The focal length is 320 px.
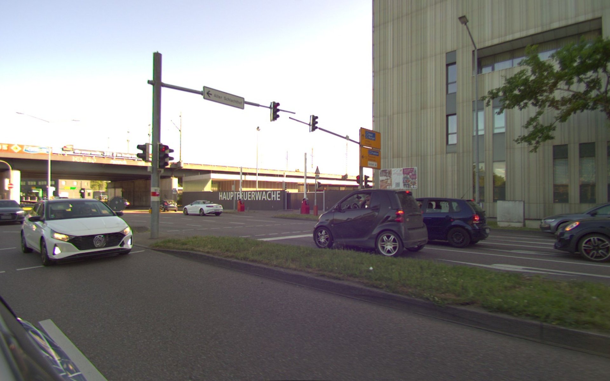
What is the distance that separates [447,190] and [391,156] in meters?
5.50

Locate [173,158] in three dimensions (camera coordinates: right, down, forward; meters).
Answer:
(-4.48, -1.05, 11.20)

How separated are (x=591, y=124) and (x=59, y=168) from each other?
185ft

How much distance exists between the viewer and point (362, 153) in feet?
69.4

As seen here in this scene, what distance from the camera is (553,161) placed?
2046 cm

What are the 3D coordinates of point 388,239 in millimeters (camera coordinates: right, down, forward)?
(1964, 1089, 7093)

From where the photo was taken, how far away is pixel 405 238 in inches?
268

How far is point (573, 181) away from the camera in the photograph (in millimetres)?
19799

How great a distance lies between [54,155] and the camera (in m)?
42.5

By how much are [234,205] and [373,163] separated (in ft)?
81.8

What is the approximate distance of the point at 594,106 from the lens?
1717cm

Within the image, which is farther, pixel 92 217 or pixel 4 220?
pixel 4 220

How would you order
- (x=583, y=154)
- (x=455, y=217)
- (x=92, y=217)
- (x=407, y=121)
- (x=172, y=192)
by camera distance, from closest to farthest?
1. (x=92, y=217)
2. (x=455, y=217)
3. (x=583, y=154)
4. (x=407, y=121)
5. (x=172, y=192)

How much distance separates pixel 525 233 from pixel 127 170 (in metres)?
51.2

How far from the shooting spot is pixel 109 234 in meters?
8.13

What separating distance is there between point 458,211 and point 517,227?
8.61 meters

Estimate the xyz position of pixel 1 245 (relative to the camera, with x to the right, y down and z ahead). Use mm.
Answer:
(-9425, 1724, 9984)

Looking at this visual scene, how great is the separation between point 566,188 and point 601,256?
661 inches

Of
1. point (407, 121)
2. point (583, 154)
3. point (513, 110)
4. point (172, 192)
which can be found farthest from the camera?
point (172, 192)

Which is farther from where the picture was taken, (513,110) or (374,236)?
(513,110)

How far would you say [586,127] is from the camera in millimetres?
19402

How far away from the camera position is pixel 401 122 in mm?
27307
